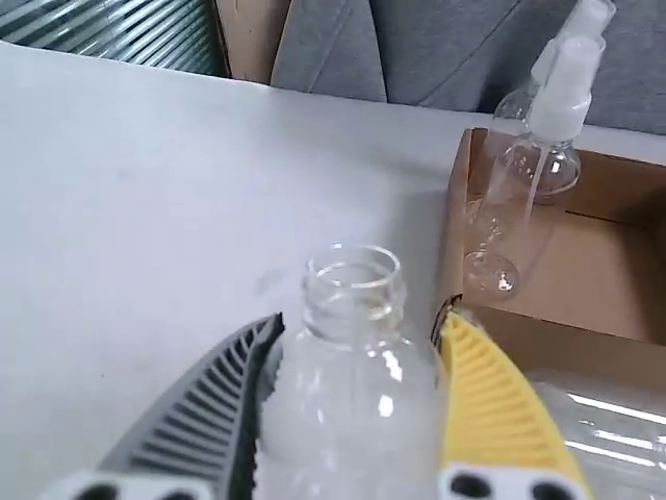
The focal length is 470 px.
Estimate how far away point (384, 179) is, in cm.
36.8
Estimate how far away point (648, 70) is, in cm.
37.1
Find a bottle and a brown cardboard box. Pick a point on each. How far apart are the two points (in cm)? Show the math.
Bottle: pixel (535, 174), depth: about 22.8 cm
Brown cardboard box: pixel (588, 313), depth: about 27.7 cm
Offset in the image plane: about 9.0 cm
Depth offset = 27.7 - 22.8 = 4.9 cm
Straight-line distance = sqrt(offset in the image plane^2 + depth offset^2) = sqrt(9.0^2 + 4.9^2) = 10.2 cm
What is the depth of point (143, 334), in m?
0.249
